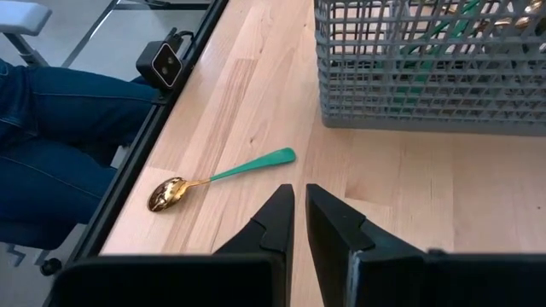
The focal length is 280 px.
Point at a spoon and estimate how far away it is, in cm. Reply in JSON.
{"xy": [167, 194], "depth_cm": 29.7}
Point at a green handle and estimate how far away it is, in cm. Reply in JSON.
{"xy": [281, 157], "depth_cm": 30.1}
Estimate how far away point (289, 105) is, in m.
0.340
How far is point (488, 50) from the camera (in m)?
0.215
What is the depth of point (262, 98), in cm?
35.4
